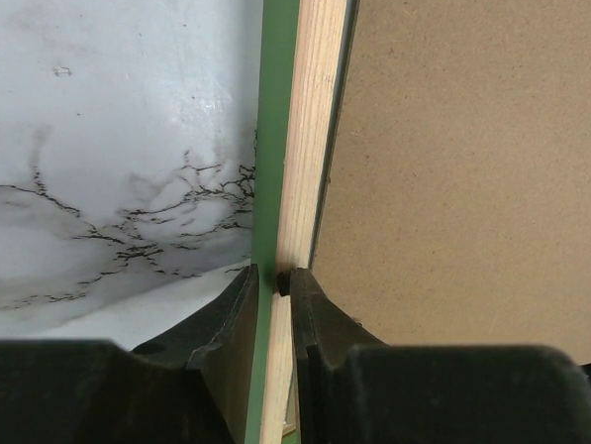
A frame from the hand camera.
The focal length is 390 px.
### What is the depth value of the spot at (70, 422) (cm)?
2.9 cm.

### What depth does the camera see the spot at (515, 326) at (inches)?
11.4 in.

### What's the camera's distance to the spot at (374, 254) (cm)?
18.7 cm.

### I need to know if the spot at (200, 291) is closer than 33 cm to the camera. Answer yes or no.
Yes.

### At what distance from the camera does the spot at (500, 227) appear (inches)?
8.4 in.

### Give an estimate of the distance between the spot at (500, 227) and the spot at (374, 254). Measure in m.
0.080 m.

